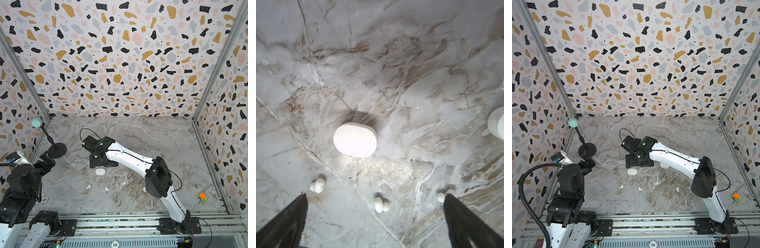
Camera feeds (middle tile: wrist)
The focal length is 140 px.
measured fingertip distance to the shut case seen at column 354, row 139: 99 mm
